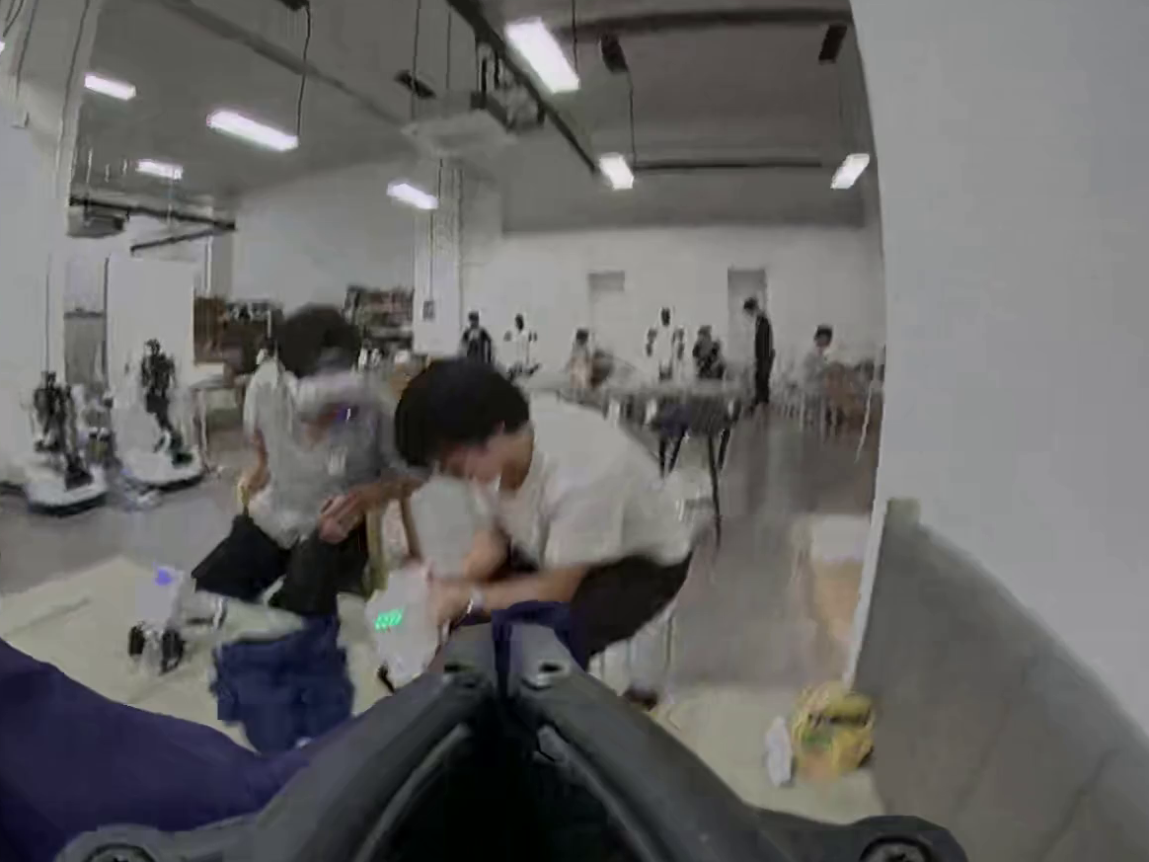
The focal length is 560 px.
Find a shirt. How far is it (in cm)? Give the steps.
Location: (588, 507)
Opposite edges: (563, 566), (632, 437)
Span in the image = √((632 − 563)² + (566 − 437)²) = 146 px
Real span ≈ 30.2 cm
Depth = focal length × real span / span in the image = 560 × 30.2 / 146 = 115.8 cm
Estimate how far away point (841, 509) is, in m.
3.32
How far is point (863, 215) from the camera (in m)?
7.27
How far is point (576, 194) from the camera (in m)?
8.62
